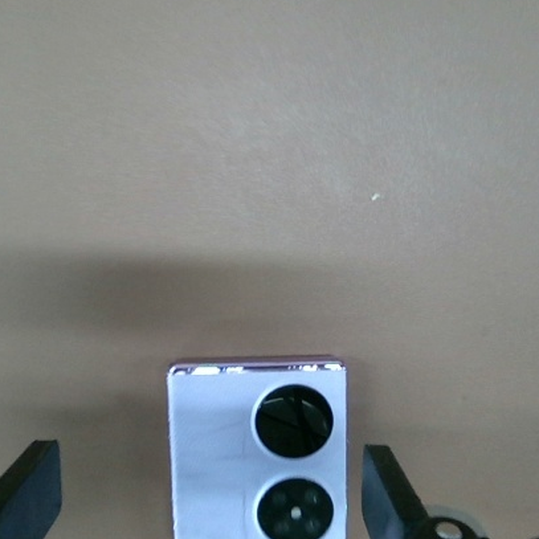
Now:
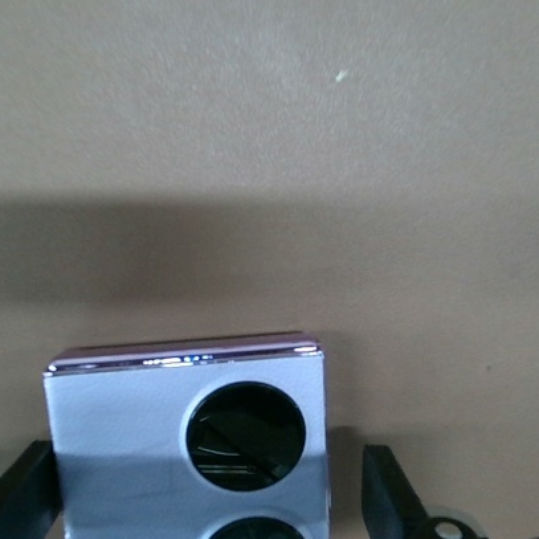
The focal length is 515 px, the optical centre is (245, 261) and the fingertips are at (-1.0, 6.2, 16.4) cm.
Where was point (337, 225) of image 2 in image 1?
[365, 290]
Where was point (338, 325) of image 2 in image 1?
[359, 355]
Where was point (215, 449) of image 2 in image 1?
[273, 428]
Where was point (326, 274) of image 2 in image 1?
[354, 322]
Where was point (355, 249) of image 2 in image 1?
[375, 307]
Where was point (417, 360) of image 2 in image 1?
[413, 385]
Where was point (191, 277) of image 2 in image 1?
[261, 315]
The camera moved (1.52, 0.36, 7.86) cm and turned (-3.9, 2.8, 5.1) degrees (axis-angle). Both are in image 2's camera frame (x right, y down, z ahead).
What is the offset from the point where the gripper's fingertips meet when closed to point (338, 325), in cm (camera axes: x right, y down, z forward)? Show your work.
Same point in image 1: (359, 355)
Lens distortion: small, but the parallax is too slight for a reliable depth
Depth by eye ≈ 15.1 cm
Right of the camera = (x - centre x) × depth / focal length = (338 - 245) × 15.1 / 515 = 2.7 cm
Down from the camera = (y - centre y) × depth / focal length = (325 - 261) × 15.1 / 515 = 1.9 cm
From the fingertips = (right, down, depth) - fingertips = (2.7, 1.9, 15.1) - (-1.0, 6.2, 16.4) = (3.7, -4.3, -1.3) cm
Is that point where the fingertips would close? no
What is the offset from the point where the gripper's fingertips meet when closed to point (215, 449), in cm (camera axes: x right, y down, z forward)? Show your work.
Same point in image 1: (273, 428)
Lens distortion: small
Corrected for the turn = (273, 428) rotated by (3.9, -2.8, -5.1) degrees = (260, 388)
Disparity in y = 388 - 449 = -61 px
Pixels from centre = 388 - 261 = 127 px
Depth = (focal length × move down - pixels from centre × move ahead) / disparity = (515 × 0.36 - 127 × 7.86) / (-61) = (185.4 - 998.22) / (-61) = -812.82 / (-61) = 13.3 cm
Right of the camera = (x - centre x) × depth / focal length = (215 - 245) × 13.3 / 515 = -0.8 cm
Down from the camera = (y - centre y) × depth / focal length = (449 - 261) × 13.3 / 515 = 4.9 cm
From the fingertips = (right, down, depth) - fingertips = (-0.8, 4.9, 13.3) - (-1.0, 6.2, 16.4) = (0.2, -1.3, -3.1) cm
Is that point where the fingertips would close? maybe
